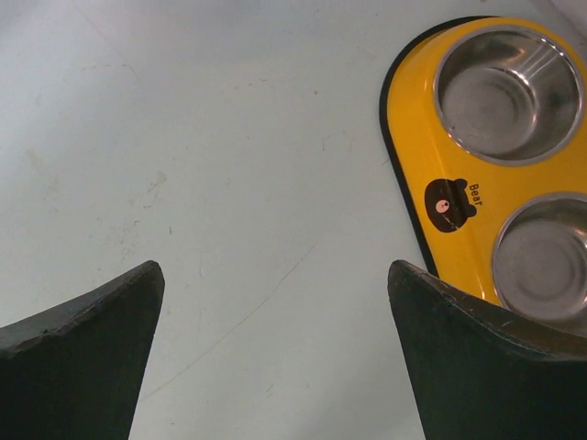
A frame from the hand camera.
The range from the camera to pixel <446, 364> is 3.9 inches.
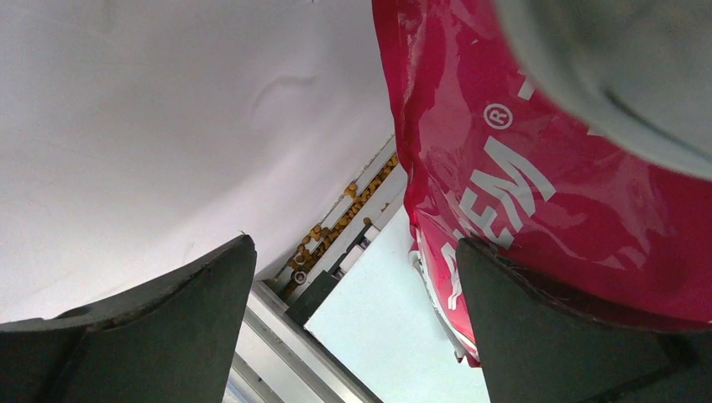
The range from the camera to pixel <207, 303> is 4.1 inches.
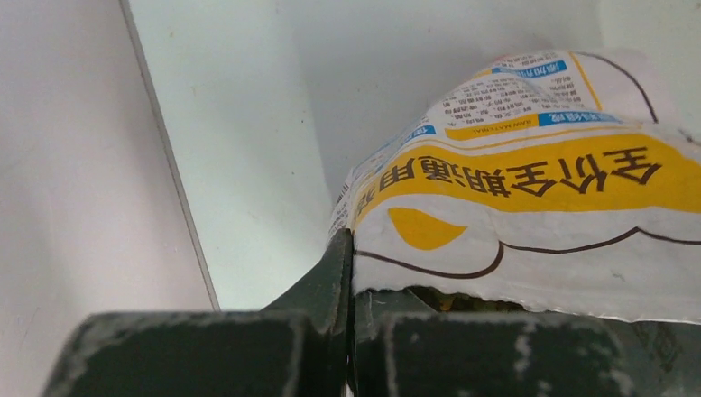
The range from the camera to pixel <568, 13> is 13.0 inches.
